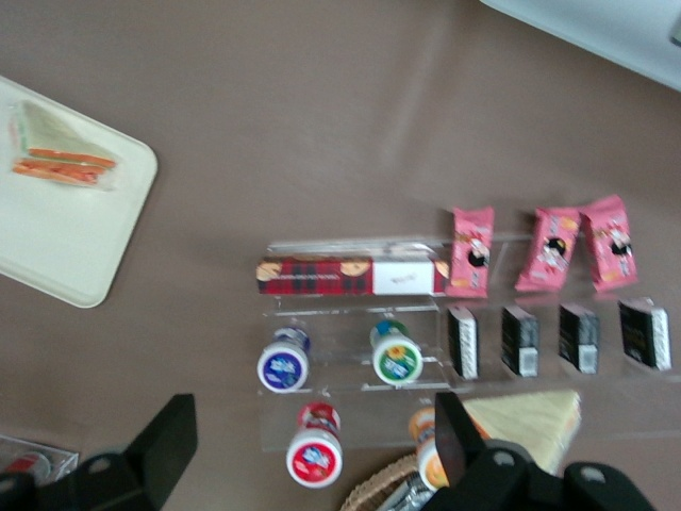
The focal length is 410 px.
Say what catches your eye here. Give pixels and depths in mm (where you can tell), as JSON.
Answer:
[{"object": "clear-wrapped sandwich", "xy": [60, 154]}, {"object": "plain pale sandwich wedge", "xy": [532, 418], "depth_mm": 443}, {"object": "cream tray", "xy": [53, 234], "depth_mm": 608}, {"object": "lidded cups", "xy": [315, 458], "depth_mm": 407}]

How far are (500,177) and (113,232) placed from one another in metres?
0.58

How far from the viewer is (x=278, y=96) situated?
58.7cm

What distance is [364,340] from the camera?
0.60 meters

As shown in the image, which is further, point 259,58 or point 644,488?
point 644,488

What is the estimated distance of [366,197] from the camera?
605mm

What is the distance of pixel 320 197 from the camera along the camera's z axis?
605 millimetres

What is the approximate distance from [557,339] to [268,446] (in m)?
0.45

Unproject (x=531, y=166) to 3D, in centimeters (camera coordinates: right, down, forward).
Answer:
(27.4, -13.2, 60.1)

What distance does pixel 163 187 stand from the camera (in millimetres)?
602

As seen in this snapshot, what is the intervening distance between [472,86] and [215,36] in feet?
1.23

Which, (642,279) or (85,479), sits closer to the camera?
(85,479)

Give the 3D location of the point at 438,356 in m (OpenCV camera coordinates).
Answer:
(0.131, 0.139, 0.571)

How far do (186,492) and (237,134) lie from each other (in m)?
0.57

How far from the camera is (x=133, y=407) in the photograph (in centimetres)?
64.2

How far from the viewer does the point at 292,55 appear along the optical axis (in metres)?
0.58

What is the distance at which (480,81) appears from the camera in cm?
58.6

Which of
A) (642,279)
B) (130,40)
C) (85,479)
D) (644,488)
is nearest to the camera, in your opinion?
(85,479)
